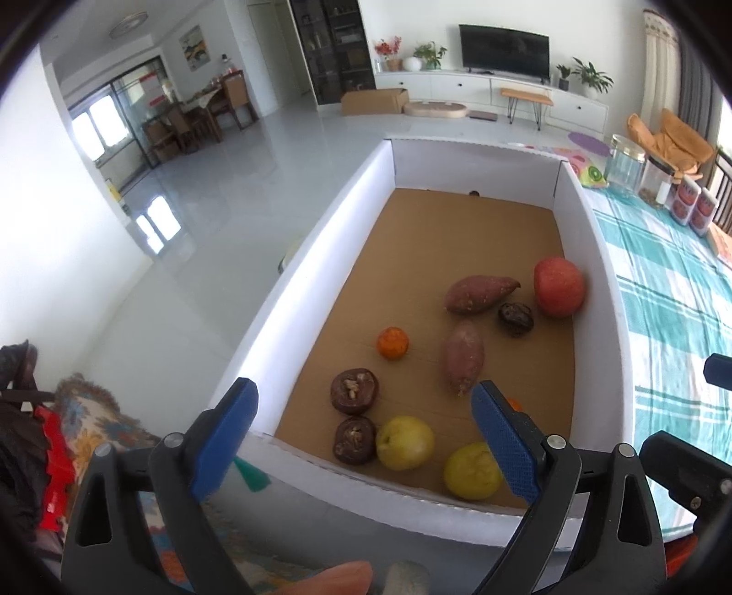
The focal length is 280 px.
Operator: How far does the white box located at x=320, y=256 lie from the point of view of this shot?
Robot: Roughly 28.5 cm from the viewpoint.
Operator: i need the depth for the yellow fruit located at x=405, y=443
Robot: It's about 19.2 cm away.
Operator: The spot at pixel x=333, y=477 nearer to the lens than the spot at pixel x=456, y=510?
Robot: Nope
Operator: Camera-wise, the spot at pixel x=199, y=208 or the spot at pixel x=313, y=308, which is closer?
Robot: Looks like the spot at pixel x=313, y=308.
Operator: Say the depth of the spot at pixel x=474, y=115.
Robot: Estimated at 201.3 cm.
